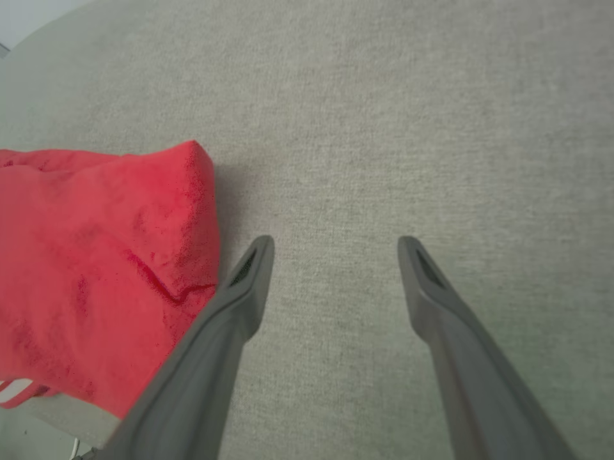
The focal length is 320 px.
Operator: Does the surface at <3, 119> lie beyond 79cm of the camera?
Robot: no
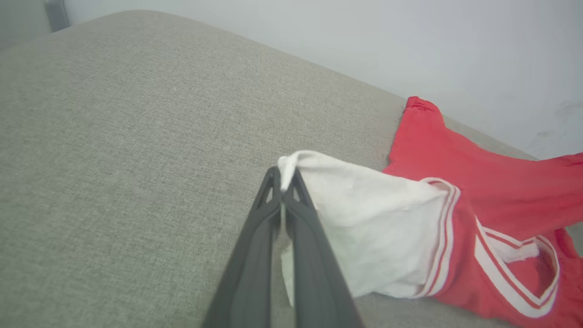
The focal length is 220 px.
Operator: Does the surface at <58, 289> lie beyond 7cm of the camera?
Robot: yes
